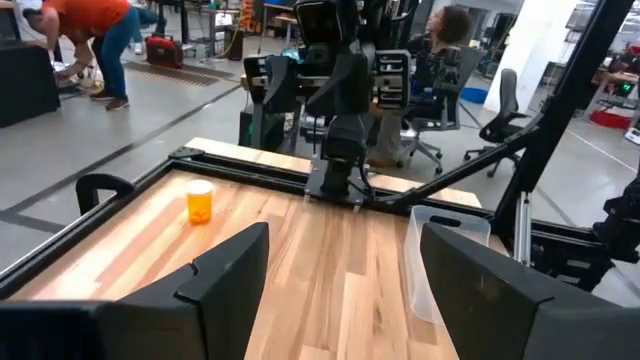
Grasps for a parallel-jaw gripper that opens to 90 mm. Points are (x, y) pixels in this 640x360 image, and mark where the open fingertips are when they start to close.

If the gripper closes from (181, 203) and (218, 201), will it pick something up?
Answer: Yes

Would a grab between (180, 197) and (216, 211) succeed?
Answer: Yes

